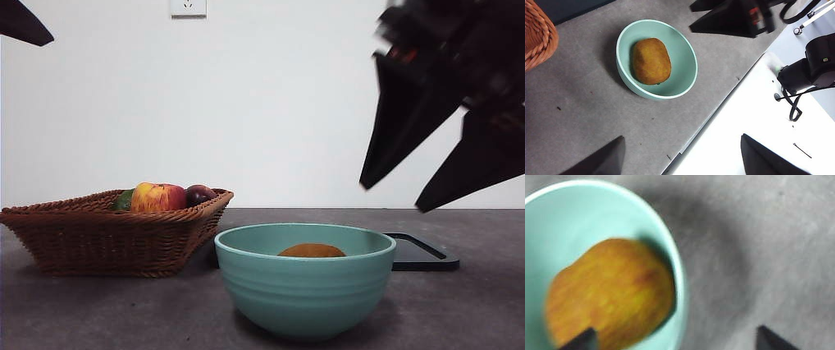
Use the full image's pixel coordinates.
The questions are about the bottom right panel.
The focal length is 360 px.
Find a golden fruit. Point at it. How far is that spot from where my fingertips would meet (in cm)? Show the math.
Where the fingertips would meet: at (677, 338), depth: about 12.3 cm
Golden fruit: at (611, 294), depth: about 17.6 cm
Forward = object depth - fingertip depth = 17.6 - 12.3 = 5.3 cm
Right of the fingertips: about -3.2 cm
Down from the fingertips: about -0.9 cm
Straight-line distance = sqrt(forward^2 + right^2 + down^2) = sqrt(5.3^2 + (-3.2)^2 + (-0.9)^2) = 6.3 cm
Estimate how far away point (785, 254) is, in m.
0.198
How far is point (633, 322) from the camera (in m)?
0.177
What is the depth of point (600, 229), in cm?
21.2
